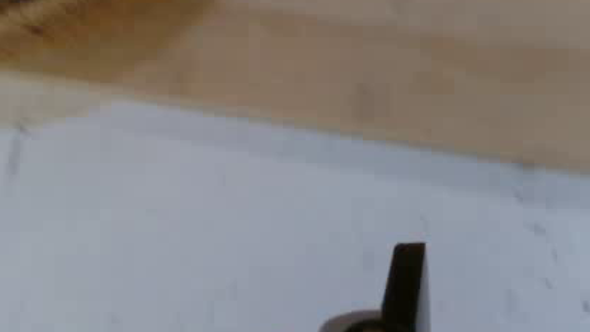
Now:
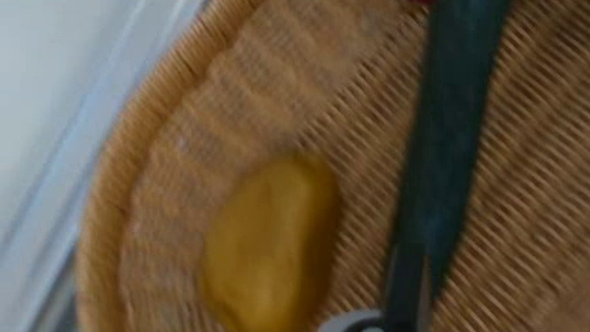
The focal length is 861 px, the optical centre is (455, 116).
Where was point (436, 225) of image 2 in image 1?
out of view
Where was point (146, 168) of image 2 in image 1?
out of view
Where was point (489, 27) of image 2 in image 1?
out of view
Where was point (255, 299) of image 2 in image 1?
out of view
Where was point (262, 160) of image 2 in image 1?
out of view
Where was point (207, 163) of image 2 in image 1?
out of view
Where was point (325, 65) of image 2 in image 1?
out of view
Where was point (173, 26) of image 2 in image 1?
out of view
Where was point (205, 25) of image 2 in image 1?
out of view
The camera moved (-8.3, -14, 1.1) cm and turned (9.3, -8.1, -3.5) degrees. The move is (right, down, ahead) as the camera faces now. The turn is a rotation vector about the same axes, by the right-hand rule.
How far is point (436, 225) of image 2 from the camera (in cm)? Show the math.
Same point in image 1: out of view, so can't triangulate
Depth by eye ~ 39.4 cm
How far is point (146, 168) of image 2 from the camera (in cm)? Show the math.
Same point in image 1: out of view, so can't triangulate
Depth by eye ~ 44.2 cm
